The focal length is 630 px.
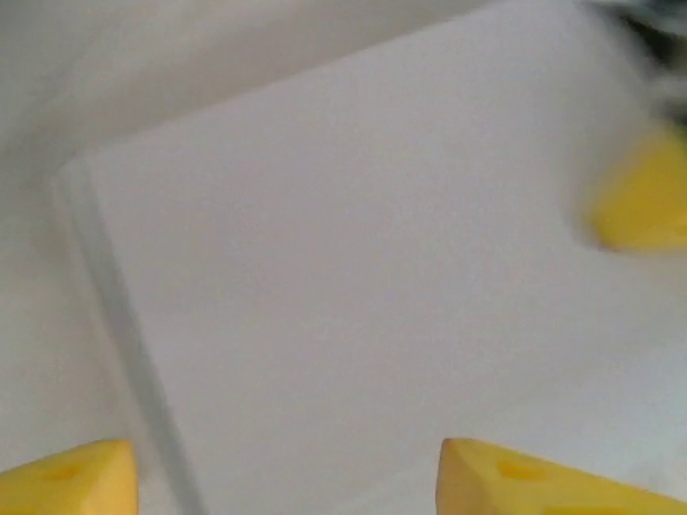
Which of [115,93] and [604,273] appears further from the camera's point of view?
[115,93]

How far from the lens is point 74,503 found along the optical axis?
69 millimetres

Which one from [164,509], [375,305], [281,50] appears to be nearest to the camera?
[375,305]

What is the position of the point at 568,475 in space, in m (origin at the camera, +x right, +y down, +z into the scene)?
(0.027, 0.027, 0.080)

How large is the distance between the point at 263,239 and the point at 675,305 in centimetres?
12.6

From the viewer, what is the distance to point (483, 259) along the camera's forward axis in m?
0.198

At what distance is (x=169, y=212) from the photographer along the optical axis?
20.5 centimetres

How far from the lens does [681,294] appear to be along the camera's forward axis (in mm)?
198

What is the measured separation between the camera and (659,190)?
192 millimetres

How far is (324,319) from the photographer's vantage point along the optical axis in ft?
0.628

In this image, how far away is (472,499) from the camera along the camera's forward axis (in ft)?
0.265

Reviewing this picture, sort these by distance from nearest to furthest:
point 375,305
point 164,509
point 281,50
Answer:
point 375,305 < point 164,509 < point 281,50

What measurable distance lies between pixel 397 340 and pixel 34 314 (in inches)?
4.81

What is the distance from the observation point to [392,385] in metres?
0.186

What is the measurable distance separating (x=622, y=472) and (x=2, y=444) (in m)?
0.274

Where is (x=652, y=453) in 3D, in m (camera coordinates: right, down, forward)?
(0.151, 0.096, 0.325)

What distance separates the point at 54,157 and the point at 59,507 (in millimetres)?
179

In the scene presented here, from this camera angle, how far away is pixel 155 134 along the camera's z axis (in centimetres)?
22.4

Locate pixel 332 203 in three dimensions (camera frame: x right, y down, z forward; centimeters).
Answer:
(-0.4, -1.8, 20.7)

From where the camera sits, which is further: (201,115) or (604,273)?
(201,115)

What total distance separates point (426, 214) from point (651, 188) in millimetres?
66

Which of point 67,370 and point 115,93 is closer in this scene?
point 67,370
